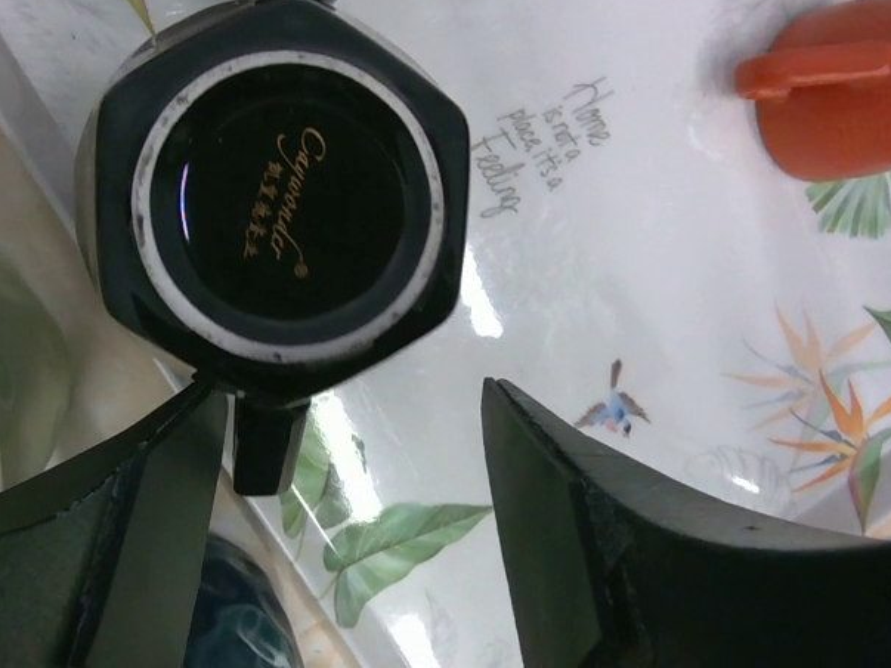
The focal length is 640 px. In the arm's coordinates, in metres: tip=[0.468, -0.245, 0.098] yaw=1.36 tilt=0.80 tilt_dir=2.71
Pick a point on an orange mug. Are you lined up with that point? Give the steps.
Orange mug: at (851, 84)
Where the gripper would land, going straight down: (307, 353)
Offset right in the image ≈ 0.176 m
Offset up in the image ≈ 0.090 m
Image right, in the arm's axes = (cos(yaw), sin(yaw)) = (cos(1.36), sin(1.36)) = (0.209, 0.978)
Image up, in the arm's axes = (-sin(yaw), cos(yaw)) = (-0.978, 0.209)
Move = offset right × image right + offset up × image up = 0.176 × (0.209, 0.978) + 0.090 × (-0.978, 0.209) = (-0.051, 0.191) m
Goal = tip + move = (0.468, -0.245) + (-0.051, 0.191) = (0.417, -0.054) m
Distance to move = √((-0.051)² + 0.191²) = 0.198 m
Lined up (within 0.02 m)? 0.198 ≥ 0.02, so no
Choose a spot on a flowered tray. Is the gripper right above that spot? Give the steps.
Flowered tray: at (708, 299)
Where the gripper would land, going straight down: (307, 353)
Offset right in the image ≈ 0.158 m
Offset up in the image ≈ 0.016 m
Image right, in the arm's axes = (cos(yaw), sin(yaw)) = (cos(1.36), sin(1.36)) = (0.209, 0.978)
Image up, in the arm's axes = (-sin(yaw), cos(yaw)) = (-0.978, 0.209)
Move = offset right × image right + offset up × image up = 0.158 × (0.209, 0.978) + 0.016 × (-0.978, 0.209) = (0.017, 0.158) m
Goal = tip + move = (0.468, -0.245) + (0.017, 0.158) = (0.485, -0.087) m
Distance to move = √(0.017² + 0.158²) = 0.159 m
Lined up (within 0.02 m)? 0.159 ≥ 0.02, so no
